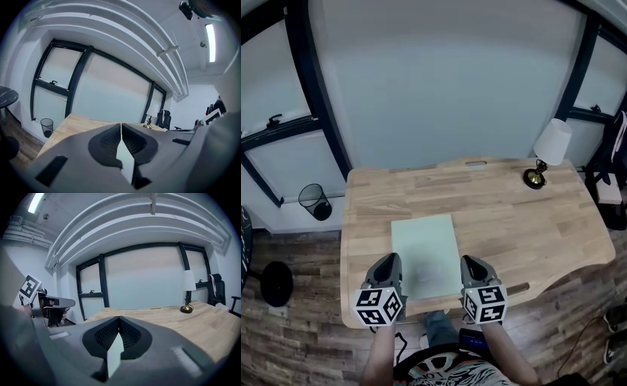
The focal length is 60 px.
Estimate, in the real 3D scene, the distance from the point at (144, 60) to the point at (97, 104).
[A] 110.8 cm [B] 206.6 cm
[A]
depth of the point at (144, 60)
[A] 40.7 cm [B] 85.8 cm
[B]
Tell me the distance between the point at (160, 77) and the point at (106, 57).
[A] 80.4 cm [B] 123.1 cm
[B]
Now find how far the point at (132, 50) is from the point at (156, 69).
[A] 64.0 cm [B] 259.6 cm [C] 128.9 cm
[A]
